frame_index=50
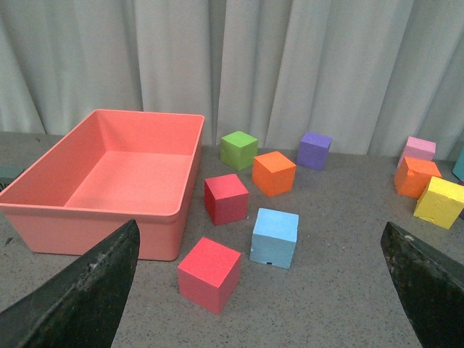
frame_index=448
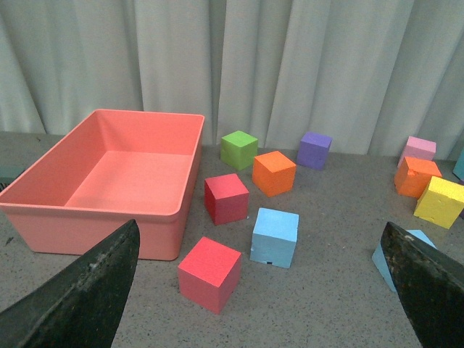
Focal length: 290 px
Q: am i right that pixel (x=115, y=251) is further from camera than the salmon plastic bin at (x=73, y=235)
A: Nope
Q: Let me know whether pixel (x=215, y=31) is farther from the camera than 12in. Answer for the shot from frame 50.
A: Yep
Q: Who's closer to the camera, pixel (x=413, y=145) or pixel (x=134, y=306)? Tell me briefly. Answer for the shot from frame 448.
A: From the camera's viewpoint, the closer of pixel (x=413, y=145) and pixel (x=134, y=306) is pixel (x=134, y=306).
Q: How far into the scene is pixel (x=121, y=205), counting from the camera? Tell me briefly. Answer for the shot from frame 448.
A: The depth of pixel (x=121, y=205) is 21.0in.
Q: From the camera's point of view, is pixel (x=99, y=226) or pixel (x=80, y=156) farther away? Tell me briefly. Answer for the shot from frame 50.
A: Ranking pixel (x=80, y=156) and pixel (x=99, y=226) by depth, the farther comes out as pixel (x=80, y=156).
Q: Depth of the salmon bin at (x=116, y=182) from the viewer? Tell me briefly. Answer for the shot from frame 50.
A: The salmon bin at (x=116, y=182) lies at roughly 23.3in from the camera.
